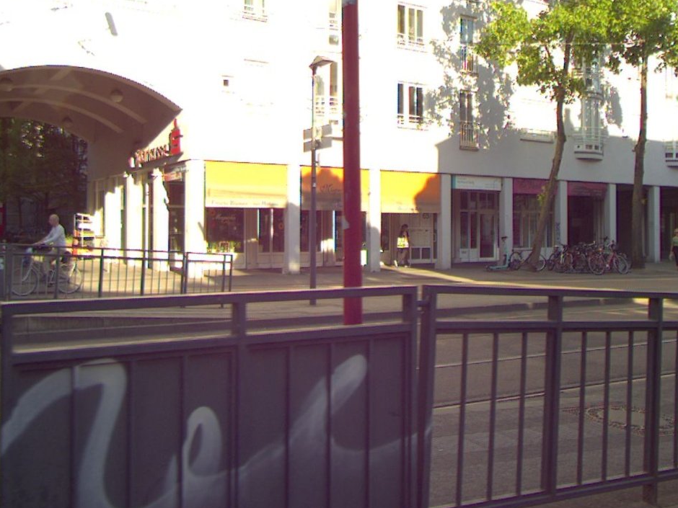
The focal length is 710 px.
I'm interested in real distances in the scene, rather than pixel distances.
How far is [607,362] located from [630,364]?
26cm

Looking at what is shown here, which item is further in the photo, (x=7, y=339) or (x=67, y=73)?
(x=67, y=73)

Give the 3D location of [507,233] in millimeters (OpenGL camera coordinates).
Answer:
(6684, 803, -28694)

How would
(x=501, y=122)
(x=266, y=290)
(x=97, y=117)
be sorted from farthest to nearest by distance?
1. (x=501, y=122)
2. (x=97, y=117)
3. (x=266, y=290)

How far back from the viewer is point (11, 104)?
88.5 feet

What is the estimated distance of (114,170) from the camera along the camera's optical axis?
27.0 meters

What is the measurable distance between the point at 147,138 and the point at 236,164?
3978 millimetres

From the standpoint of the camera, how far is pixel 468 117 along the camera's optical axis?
2752 centimetres

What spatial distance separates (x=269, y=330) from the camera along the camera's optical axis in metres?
10.6

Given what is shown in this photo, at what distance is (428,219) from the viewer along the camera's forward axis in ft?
99.7

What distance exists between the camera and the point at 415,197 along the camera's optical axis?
26018mm

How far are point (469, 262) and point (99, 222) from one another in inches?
604

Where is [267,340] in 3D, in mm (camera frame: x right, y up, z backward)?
(-985, -1126, -9672)

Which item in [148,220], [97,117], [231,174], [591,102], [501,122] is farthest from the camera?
[591,102]

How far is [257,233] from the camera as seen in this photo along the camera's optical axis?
27.0m

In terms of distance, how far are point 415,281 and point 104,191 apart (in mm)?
14277

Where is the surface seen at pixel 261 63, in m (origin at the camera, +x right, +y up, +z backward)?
(-2.50, 5.88, -22.41)

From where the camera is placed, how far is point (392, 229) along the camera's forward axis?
95.5 ft

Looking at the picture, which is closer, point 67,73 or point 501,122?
point 67,73

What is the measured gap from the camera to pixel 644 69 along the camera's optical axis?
33.6m

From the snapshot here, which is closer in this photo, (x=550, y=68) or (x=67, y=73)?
(x=67, y=73)

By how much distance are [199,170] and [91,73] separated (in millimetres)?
5429

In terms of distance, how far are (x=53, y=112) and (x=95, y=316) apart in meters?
21.9
